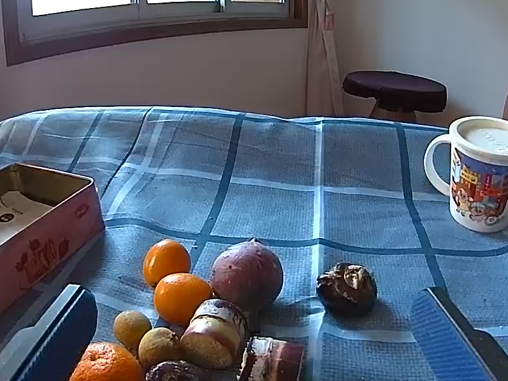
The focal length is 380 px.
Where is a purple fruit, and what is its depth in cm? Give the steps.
Location: (247, 274)
Opposite edges: (217, 256), (278, 294)
Span in pixels = √((278 - 217)² + (294 - 256)²) = 72 px
Physical span ≈ 4.7 cm
Depth = focal length · physical span / span in pixels = 380 · 4.7 / 72 = 24.8 cm
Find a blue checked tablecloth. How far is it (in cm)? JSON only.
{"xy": [373, 186], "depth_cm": 41.6}
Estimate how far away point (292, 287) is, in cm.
27.6
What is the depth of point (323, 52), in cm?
235.4
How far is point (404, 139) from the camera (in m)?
0.441
